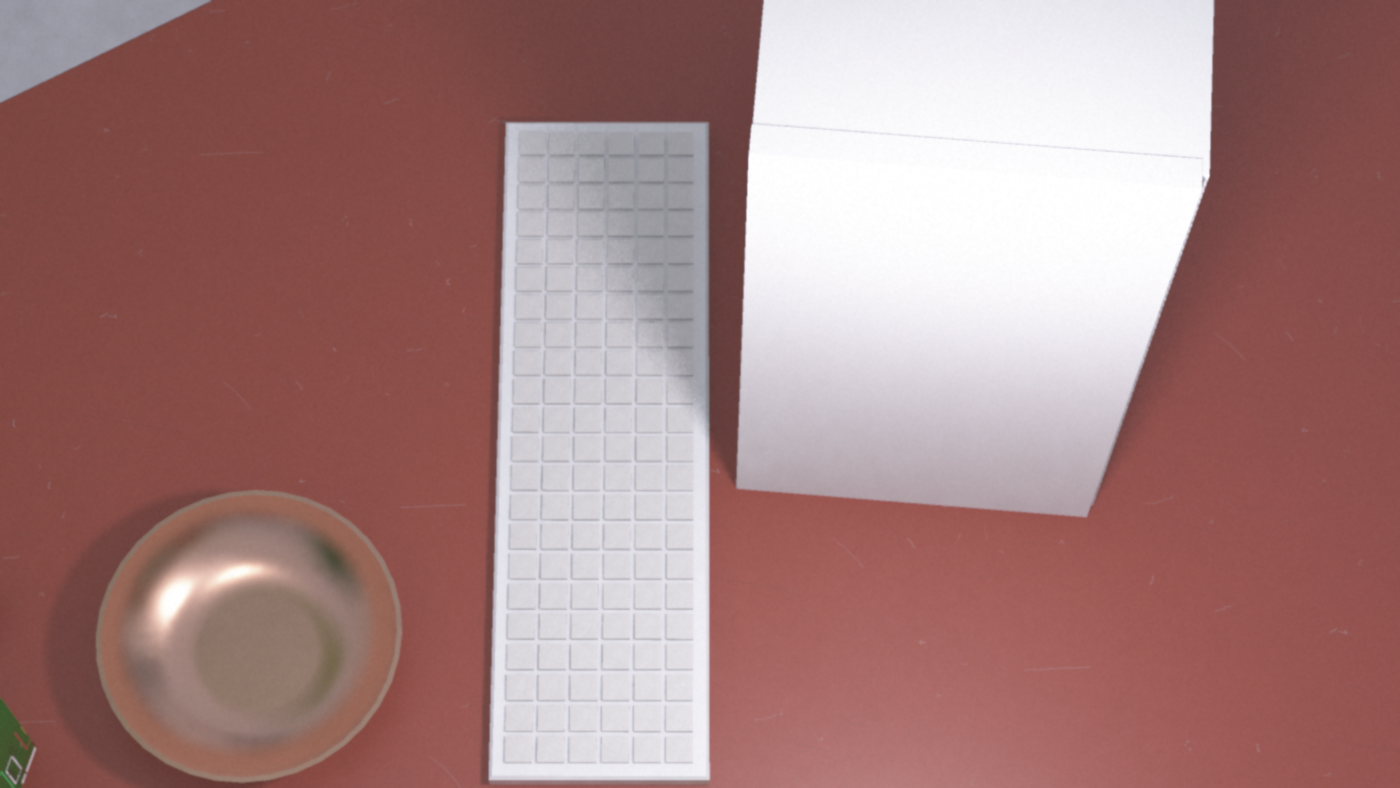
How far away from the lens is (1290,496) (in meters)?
1.898

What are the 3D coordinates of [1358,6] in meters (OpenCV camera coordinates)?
(0.433, -0.255, 2.028)

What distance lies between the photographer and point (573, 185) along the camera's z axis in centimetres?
196.1

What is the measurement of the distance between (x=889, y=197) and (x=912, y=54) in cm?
7.0

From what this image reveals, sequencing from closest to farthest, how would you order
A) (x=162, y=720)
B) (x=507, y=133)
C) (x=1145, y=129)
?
(x=1145, y=129), (x=162, y=720), (x=507, y=133)

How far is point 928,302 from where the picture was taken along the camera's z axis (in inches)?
63.61

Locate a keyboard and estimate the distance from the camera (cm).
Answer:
[603, 457], 189.2 cm

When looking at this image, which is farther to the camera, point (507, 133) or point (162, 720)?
point (507, 133)

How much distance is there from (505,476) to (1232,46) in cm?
55.9

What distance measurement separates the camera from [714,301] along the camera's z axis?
194.6 cm

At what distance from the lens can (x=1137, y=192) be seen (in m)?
1.476

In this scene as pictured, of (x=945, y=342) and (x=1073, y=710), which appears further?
(x=1073, y=710)

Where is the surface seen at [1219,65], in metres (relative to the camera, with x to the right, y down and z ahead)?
(0.339, -0.214, 2.011)

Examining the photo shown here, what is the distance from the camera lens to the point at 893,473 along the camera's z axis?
185.2cm

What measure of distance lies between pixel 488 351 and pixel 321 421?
113 mm

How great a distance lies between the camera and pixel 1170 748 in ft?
6.029

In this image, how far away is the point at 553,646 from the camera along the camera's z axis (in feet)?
6.046

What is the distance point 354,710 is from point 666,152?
41.4cm
